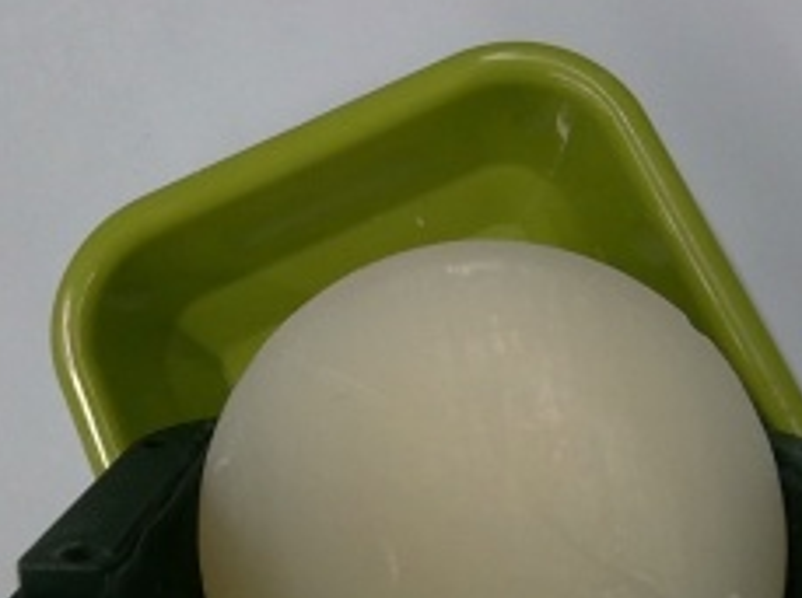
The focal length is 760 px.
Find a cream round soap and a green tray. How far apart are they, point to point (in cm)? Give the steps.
Cream round soap: at (495, 522), depth ≈ 7.1 cm
Green tray: at (499, 145), depth ≈ 12.2 cm
Offset in the image plane ≈ 5.4 cm
Depth offset = 12.2 - 7.1 = 5.1 cm
Distance = √(offset in the image plane² + depth offset²) = √(5.4² + 5.1²) = 7.4 cm
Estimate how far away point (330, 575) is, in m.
0.074
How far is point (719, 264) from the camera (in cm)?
10.3
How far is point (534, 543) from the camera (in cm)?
7.1
